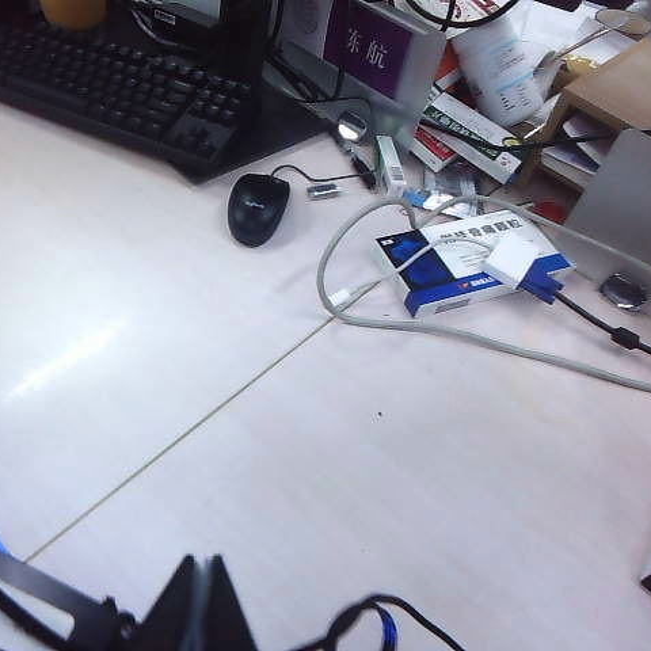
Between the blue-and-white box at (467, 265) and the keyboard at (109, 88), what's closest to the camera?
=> blue-and-white box
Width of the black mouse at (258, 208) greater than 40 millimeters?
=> yes
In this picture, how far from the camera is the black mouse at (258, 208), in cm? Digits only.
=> 64.4
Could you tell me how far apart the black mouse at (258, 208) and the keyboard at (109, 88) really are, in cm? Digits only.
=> 25.5
